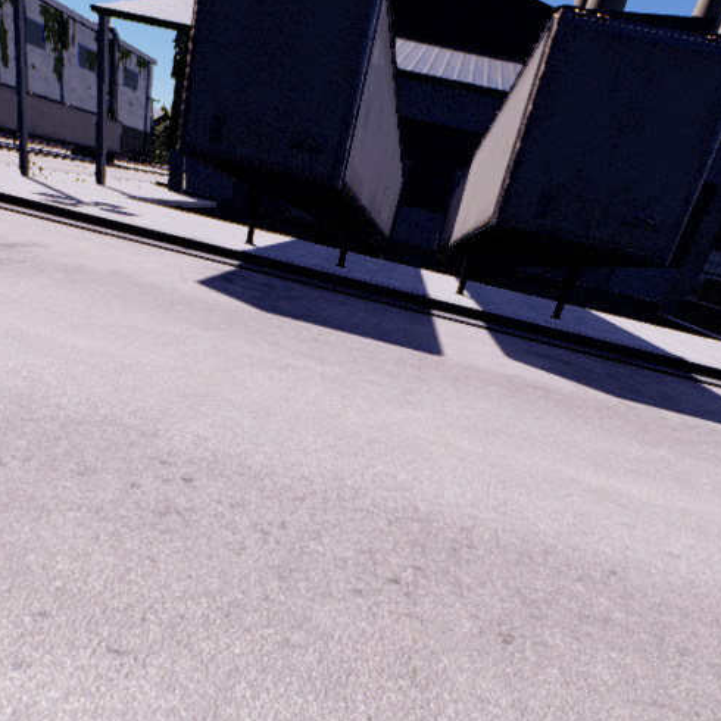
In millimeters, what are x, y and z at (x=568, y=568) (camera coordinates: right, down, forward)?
(1202, 1216, 2706)

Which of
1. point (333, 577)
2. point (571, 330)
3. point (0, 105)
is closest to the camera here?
point (333, 577)

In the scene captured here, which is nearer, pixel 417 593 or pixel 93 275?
pixel 417 593

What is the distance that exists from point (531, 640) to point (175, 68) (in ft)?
85.3

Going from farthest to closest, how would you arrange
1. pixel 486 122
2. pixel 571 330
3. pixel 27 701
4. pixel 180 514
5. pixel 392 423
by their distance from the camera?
pixel 486 122 > pixel 571 330 > pixel 392 423 > pixel 180 514 > pixel 27 701

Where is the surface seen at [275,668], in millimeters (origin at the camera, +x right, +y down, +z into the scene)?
(-321, 1169, 1681)

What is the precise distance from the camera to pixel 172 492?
250 centimetres

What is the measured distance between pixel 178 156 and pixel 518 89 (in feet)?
61.8

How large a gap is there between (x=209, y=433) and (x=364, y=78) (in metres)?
6.05

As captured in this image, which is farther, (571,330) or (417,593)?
(571,330)

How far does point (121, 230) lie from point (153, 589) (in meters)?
9.78

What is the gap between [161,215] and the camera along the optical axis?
12709mm

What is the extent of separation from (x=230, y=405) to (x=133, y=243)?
7.23 meters

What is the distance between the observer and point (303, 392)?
4.27 meters

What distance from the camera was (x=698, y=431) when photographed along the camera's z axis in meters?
5.96

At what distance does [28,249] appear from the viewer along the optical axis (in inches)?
275

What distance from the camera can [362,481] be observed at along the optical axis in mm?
3065

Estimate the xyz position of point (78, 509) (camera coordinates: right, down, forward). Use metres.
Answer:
(-1.39, 0.74, 2.21)

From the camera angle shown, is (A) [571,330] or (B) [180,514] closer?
(B) [180,514]

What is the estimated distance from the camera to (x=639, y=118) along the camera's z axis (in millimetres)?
6971

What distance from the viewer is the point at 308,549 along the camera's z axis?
2.33 meters

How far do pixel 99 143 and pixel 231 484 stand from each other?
749 inches

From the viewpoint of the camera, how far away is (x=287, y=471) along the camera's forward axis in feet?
9.74
